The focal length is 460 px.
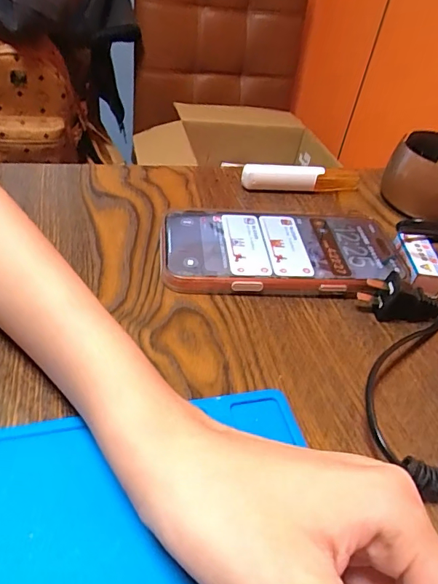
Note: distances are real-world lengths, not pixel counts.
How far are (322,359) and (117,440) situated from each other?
13.9cm

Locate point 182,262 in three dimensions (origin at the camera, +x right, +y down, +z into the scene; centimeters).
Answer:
(-2.3, -1.9, 29.4)

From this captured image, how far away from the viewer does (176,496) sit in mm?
146

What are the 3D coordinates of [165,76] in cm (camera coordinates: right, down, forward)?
(-13.4, -54.0, 116.2)

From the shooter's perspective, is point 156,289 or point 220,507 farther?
point 156,289

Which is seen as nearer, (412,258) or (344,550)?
(344,550)

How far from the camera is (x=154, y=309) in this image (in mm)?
273

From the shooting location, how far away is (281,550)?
129mm

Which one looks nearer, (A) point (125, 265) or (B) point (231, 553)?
(B) point (231, 553)

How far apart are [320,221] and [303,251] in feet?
0.137

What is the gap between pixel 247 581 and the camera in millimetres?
127

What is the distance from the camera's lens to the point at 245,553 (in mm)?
130

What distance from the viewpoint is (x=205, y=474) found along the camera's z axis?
0.148 meters

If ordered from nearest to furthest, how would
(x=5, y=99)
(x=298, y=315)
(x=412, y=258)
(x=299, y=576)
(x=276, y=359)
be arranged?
(x=299, y=576)
(x=276, y=359)
(x=298, y=315)
(x=412, y=258)
(x=5, y=99)

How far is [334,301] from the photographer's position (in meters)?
0.300

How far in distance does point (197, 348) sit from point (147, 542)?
0.335 ft

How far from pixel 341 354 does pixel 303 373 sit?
1.21 inches

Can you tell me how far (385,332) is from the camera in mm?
287

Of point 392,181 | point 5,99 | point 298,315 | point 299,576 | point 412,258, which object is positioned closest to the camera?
point 299,576

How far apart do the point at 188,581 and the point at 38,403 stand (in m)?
0.103

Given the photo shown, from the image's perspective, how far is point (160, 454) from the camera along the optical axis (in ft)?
0.505

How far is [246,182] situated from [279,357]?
18.7 cm

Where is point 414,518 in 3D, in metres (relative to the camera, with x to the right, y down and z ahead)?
(0.058, 0.067, 0.136)
